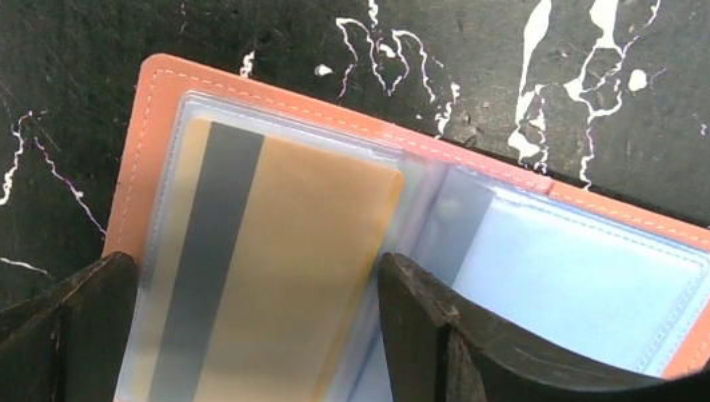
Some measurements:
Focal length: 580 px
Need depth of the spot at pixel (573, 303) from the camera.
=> Depth: 15.9 centimetres.
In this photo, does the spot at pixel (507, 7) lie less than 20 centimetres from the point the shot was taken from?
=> yes
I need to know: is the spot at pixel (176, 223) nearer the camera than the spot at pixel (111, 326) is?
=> no
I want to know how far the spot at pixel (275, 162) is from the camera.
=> Estimated at 14.3 centimetres.
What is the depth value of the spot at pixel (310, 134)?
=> Maybe 14.1 centimetres.
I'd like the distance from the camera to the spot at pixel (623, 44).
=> Somewhere near 13.8 centimetres.
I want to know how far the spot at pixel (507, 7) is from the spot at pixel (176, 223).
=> 9.5 centimetres
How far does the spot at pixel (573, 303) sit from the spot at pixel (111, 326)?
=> 11.6 centimetres or so.
